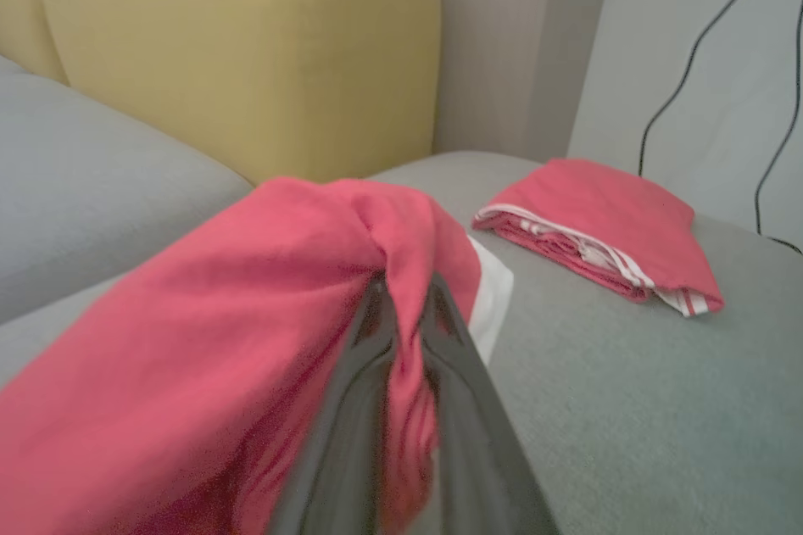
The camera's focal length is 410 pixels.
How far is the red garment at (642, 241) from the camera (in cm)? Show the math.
True size ≈ 17.9 cm
Edges: (516, 183), (712, 274)
Apparent size = sqrt((712 - 516)^2 + (274 - 183)^2) = 216 px
Distance = focal length * true size / apparent size = 410 * 17.9 / 216 = 34.0 cm
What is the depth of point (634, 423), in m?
0.225
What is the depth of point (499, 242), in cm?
36.9
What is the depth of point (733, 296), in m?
0.332
